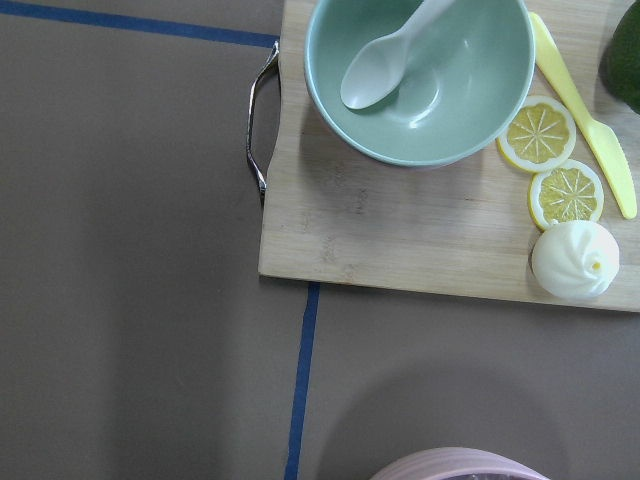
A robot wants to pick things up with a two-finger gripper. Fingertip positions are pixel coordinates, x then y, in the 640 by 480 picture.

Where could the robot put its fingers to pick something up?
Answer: [[560, 312], [574, 205]]

